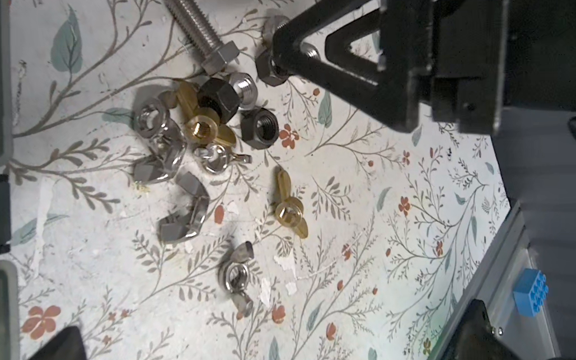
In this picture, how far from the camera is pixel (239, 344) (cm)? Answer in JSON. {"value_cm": 25}
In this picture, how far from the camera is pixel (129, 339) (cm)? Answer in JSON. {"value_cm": 20}
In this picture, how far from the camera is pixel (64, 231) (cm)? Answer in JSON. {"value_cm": 18}
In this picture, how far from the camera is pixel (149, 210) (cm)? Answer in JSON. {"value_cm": 21}
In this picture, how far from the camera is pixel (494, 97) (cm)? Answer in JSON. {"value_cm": 13}
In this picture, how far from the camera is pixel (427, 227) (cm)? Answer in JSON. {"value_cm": 42}
